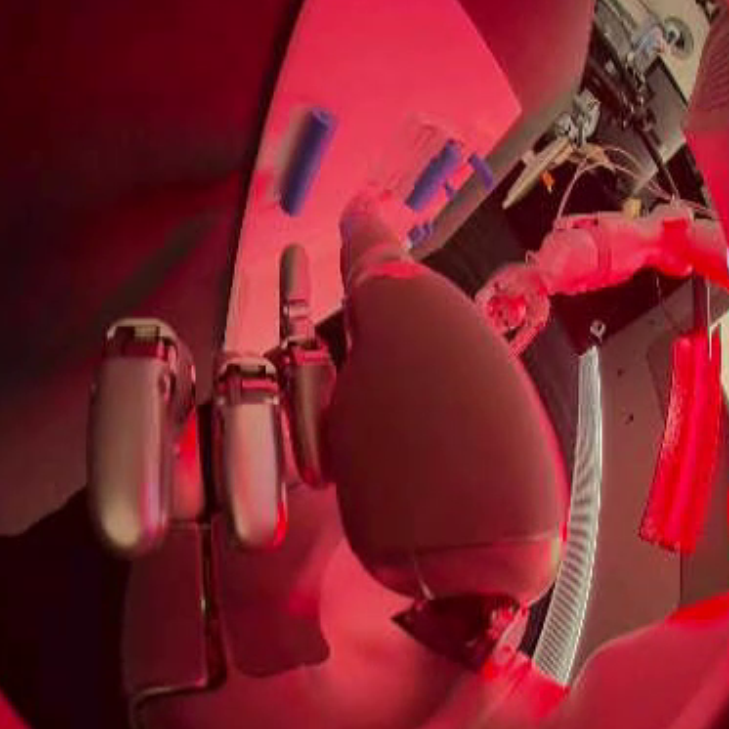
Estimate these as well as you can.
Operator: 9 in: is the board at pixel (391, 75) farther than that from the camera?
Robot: no
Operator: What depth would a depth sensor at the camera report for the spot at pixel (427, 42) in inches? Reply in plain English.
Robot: I'd say 4.0 in.
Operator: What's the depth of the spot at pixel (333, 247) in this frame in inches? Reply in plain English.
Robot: I'd say 9.8 in.
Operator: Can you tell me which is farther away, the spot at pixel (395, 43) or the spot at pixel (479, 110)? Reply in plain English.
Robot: The spot at pixel (479, 110) is deeper.
